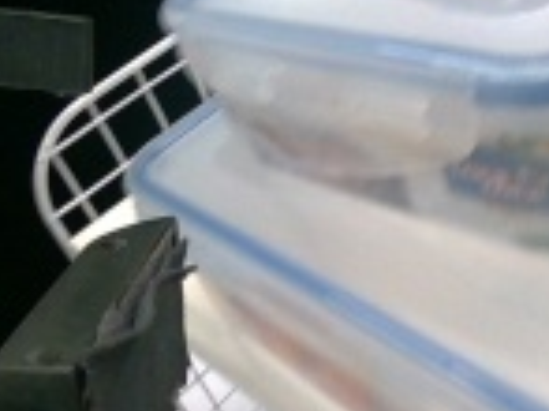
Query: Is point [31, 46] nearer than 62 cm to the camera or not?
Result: yes
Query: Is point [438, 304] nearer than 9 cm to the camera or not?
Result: no
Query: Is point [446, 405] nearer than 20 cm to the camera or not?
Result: yes
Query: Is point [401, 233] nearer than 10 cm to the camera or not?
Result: no
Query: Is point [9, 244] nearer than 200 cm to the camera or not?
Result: yes
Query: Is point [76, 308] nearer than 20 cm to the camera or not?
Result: yes
